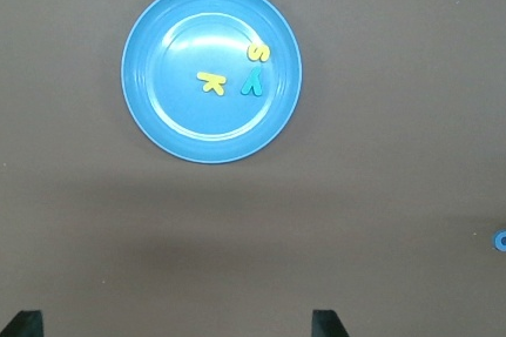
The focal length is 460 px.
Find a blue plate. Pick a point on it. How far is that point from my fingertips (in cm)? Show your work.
Where the fingertips would meet: at (179, 320), depth ≈ 16.4 cm
Blue plate: at (175, 113), depth ≈ 51.8 cm
Forward = object depth − fingertip depth = 51.8 − 16.4 = 35.4 cm
Right of the fingertips ≈ -2.7 cm
Down from the fingertips ≈ -10.2 cm
Distance = √(forward² + right² + down²) = √(35.4² + (-2.7)² + (-10.2)²) = 36.9 cm
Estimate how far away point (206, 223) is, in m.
0.542
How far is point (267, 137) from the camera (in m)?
0.511
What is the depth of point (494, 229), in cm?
54.6
